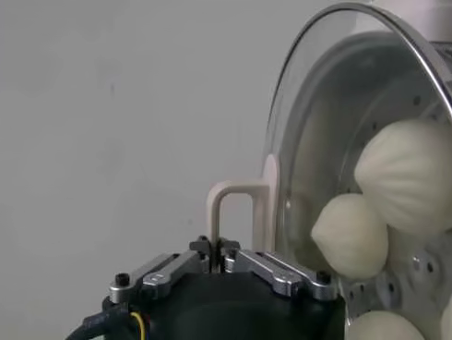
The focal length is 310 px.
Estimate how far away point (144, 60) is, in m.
0.511
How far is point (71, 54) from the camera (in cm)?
51.2
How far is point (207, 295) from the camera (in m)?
0.149
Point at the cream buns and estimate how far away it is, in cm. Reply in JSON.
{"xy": [416, 175], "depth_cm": 18.1}
